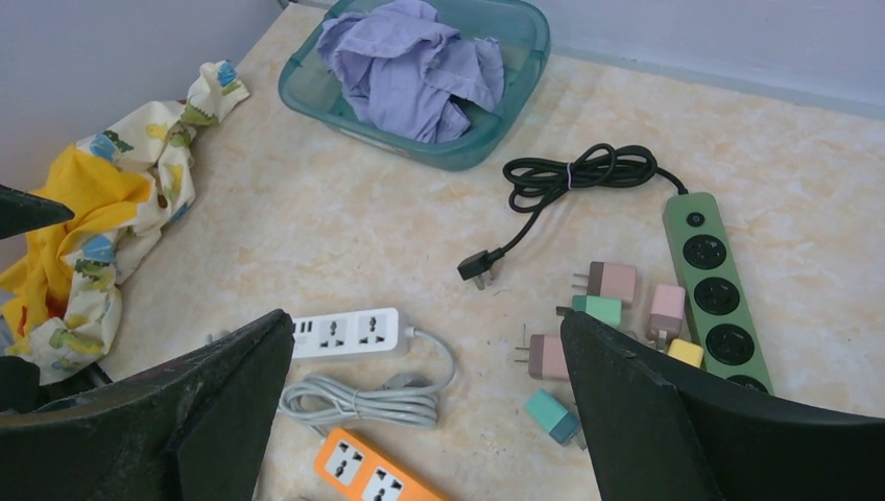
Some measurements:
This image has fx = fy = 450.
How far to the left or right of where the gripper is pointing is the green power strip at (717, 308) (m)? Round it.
About 0.25 m to the right, I think.
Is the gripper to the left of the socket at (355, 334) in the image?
No.
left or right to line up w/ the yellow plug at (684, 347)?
Right.
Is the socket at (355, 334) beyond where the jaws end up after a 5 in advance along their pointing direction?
Yes.
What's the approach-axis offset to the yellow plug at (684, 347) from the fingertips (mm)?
Roughly 110 mm ahead of the tips.
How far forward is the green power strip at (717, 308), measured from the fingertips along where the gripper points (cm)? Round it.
Roughly 14 cm.
